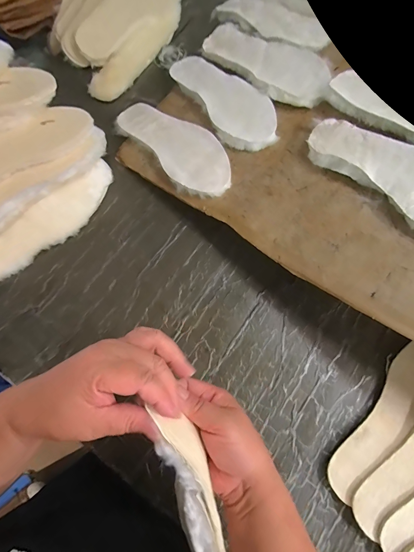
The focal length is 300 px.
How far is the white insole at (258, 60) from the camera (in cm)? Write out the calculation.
Edge pixels: (202, 44), (328, 88)
Real size ≈ 23.0 cm
Apparent size = √((328 − 202)² + (88 − 44)²) = 133 px
Depth = focal length × real size ÷ apparent size = 300 × 23.0 ÷ 133 = 51.9 cm
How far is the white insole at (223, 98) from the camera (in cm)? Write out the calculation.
Edge pixels: (188, 56), (261, 150)
Real size ≈ 20.3 cm
Apparent size = √((261 − 188)² + (150 − 56)²) = 119 px
Depth = focal length × real size ÷ apparent size = 300 × 20.3 ÷ 119 = 51.2 cm
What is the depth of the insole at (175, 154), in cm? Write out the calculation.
Edge pixels: (134, 104), (226, 190)
Real size ≈ 21.3 cm
Apparent size = √((226 − 134)² + (190 − 104)²) = 126 px
Depth = focal length × real size ÷ apparent size = 300 × 21.3 ÷ 126 = 50.7 cm
